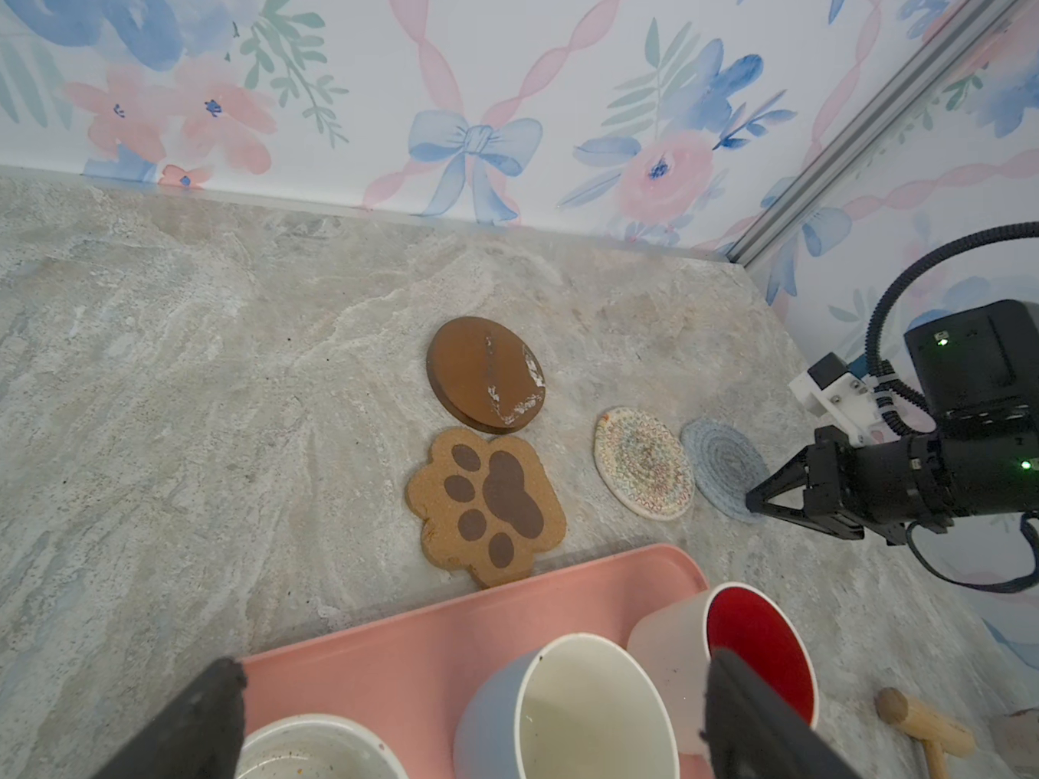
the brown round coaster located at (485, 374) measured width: 105 millimeters
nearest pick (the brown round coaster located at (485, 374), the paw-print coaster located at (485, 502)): the paw-print coaster
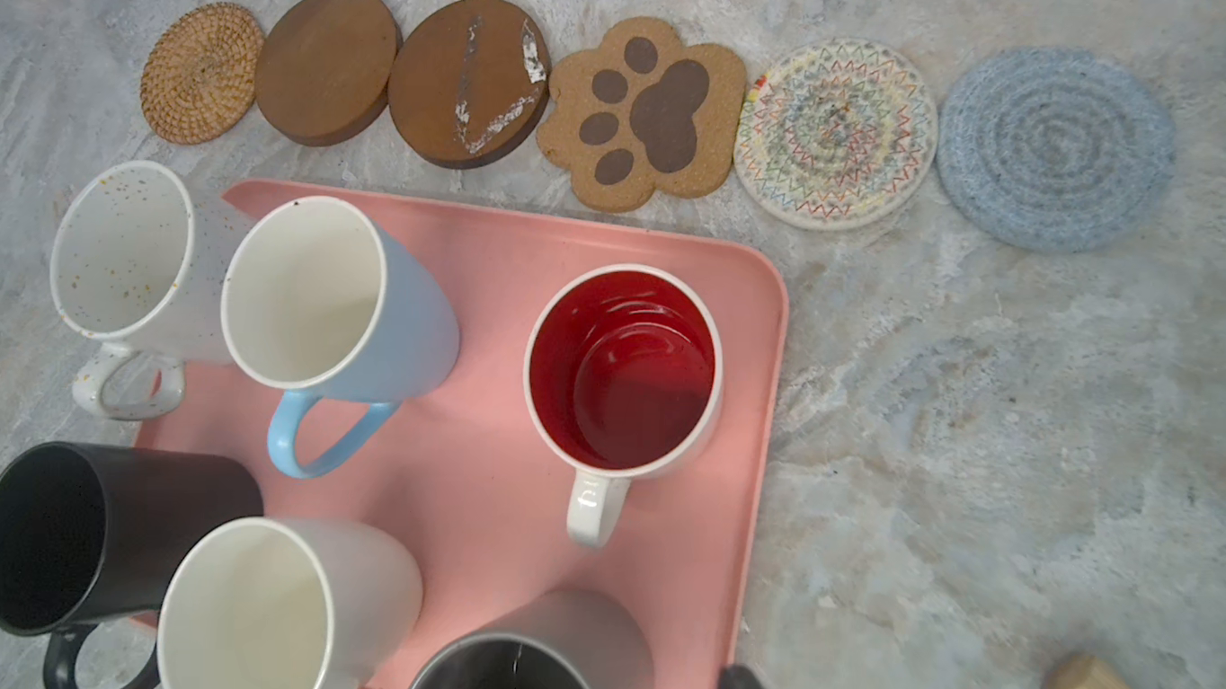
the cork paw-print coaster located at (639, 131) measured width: 119 millimeters
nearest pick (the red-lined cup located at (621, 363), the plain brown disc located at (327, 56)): the red-lined cup
